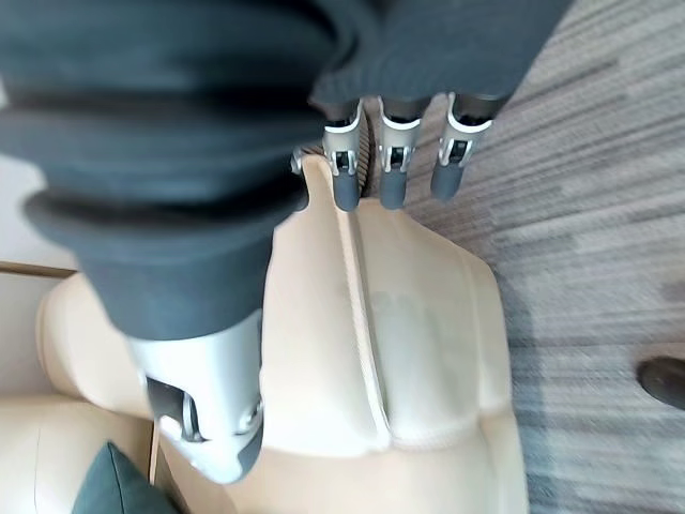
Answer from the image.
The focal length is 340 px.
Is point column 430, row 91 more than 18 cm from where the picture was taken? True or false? False
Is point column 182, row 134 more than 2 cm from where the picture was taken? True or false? True
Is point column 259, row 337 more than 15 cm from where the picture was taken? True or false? False
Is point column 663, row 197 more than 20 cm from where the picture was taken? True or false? True
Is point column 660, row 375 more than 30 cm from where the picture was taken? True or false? True
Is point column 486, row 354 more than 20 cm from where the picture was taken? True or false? True
